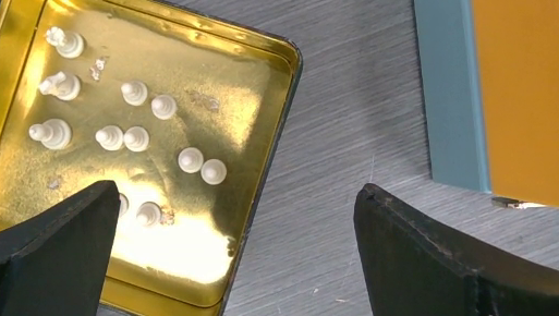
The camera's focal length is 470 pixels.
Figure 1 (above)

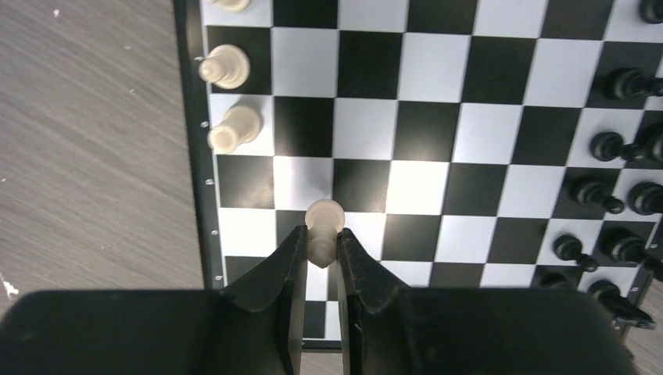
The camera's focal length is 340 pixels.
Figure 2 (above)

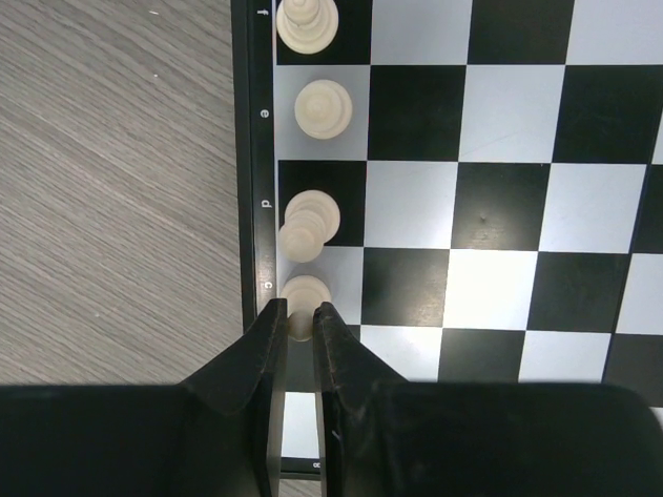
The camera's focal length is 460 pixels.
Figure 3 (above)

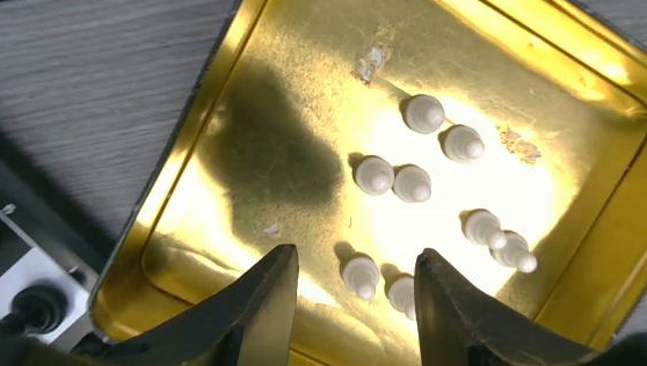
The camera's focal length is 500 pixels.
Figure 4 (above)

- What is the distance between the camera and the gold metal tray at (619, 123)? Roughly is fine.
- 8 in.
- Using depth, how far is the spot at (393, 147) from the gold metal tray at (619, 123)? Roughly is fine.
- 4 in.
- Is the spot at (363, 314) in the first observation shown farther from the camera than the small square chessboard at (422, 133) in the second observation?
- Yes.
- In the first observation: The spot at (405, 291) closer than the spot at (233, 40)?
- Yes.
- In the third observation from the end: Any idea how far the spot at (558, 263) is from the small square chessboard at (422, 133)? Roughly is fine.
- 5 in.
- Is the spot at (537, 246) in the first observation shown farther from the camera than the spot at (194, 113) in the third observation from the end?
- Yes.
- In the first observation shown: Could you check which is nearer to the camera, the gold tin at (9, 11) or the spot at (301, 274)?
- The gold tin at (9, 11).
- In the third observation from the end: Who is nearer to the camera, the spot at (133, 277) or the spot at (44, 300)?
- The spot at (44, 300).
